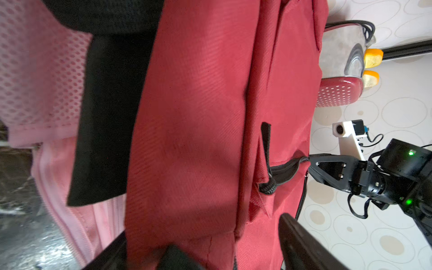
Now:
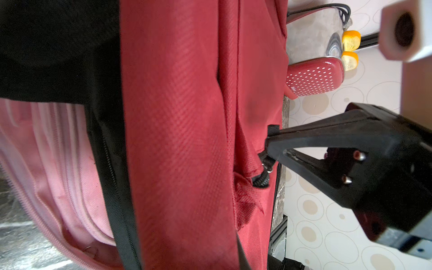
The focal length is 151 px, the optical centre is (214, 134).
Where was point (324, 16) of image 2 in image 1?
[347, 33]
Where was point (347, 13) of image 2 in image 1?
[371, 30]
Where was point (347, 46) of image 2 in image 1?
[368, 63]
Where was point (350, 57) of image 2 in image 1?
[371, 76]
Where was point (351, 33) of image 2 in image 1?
[373, 51]
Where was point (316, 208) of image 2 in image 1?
[323, 219]
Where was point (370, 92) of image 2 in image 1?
[386, 107]
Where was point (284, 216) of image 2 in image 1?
hidden
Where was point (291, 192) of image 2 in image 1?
hidden
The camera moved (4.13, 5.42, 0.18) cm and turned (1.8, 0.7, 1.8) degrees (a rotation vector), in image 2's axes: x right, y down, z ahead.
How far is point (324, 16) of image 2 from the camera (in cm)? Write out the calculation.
In image 1: (347, 33)
Lens distortion: small, but non-square pixels can throw off triangulation
Estimated depth ~ 42.6 cm
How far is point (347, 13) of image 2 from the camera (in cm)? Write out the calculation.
In image 1: (371, 30)
Lens distortion: small, but non-square pixels can throw off triangulation
Estimated depth ~ 42.4 cm
